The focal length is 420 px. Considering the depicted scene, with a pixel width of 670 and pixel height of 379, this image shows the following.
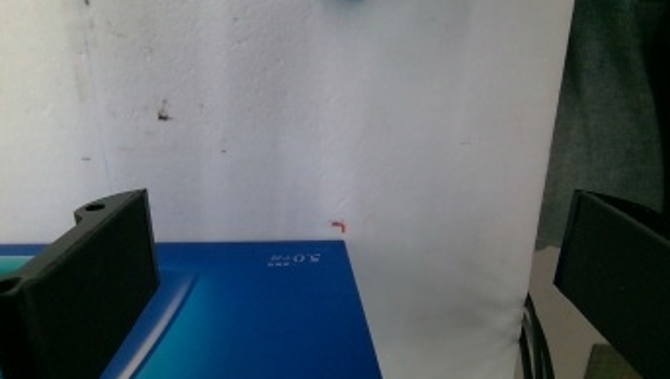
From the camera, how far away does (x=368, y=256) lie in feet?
0.990

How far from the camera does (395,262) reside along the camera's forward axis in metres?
0.305

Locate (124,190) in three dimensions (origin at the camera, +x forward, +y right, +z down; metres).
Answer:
(0.270, -0.138, 0.001)

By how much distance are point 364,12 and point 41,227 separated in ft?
0.823

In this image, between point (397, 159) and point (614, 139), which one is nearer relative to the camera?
point (397, 159)

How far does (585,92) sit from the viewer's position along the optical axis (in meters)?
0.353

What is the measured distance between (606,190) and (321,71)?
269 millimetres

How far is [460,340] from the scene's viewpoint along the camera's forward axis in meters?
0.330

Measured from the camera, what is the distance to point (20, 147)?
0.841ft

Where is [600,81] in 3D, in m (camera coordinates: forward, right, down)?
(0.350, 0.214, -0.088)

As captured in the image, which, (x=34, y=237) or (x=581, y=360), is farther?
(x=581, y=360)

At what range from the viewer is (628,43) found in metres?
0.336

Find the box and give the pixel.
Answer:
(247,350)

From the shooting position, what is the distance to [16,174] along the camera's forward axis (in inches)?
10.26

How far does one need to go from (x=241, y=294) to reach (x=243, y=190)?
0.077 meters

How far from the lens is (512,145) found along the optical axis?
290mm

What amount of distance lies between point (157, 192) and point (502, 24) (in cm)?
24.5

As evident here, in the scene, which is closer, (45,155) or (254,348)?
(254,348)
